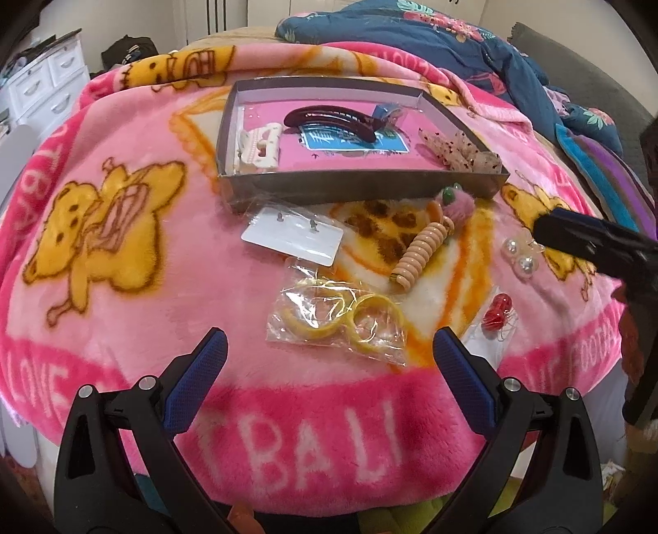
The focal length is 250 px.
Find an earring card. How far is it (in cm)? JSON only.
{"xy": [292, 238], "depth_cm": 16.8}
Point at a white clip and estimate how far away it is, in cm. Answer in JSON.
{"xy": [259, 144], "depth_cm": 19.8}
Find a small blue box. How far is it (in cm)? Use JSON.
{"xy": [387, 111], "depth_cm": 26.0}
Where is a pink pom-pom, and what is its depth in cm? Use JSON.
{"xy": [457, 197], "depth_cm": 19.2}
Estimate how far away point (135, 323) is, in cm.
12.5
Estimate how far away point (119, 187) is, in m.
0.194
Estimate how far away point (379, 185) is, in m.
0.202
